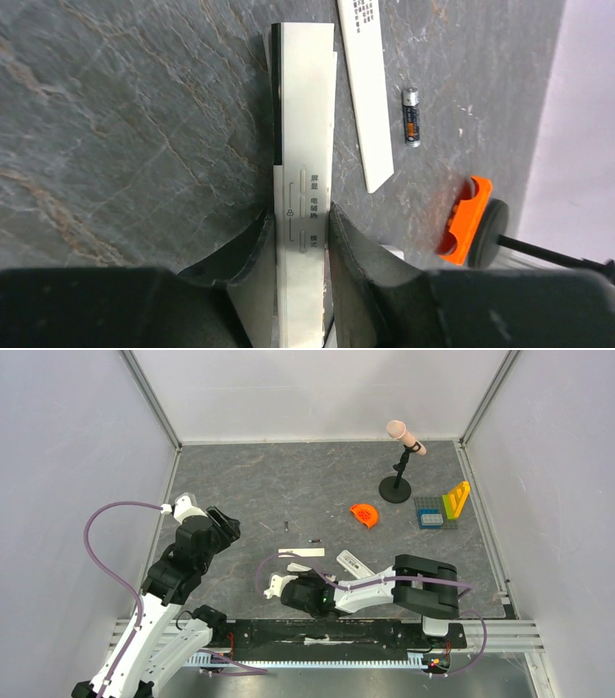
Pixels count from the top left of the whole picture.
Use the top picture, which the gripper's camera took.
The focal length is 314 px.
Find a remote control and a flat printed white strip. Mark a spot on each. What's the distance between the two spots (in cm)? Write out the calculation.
Remote control: at (305, 110), depth ≈ 11.6 cm
Flat printed white strip: at (367, 94), depth ≈ 17.9 cm
Difference in the image plane ≈ 4.1 cm
Depth difference = 17.9 - 11.6 = 6.3 cm
Total distance = sqrt(difference in the image plane^2 + depth difference^2) = sqrt(4.1^2 + 6.3^2) = 7.5 cm
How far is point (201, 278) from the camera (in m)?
0.069
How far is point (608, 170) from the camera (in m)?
0.561
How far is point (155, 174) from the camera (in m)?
0.111
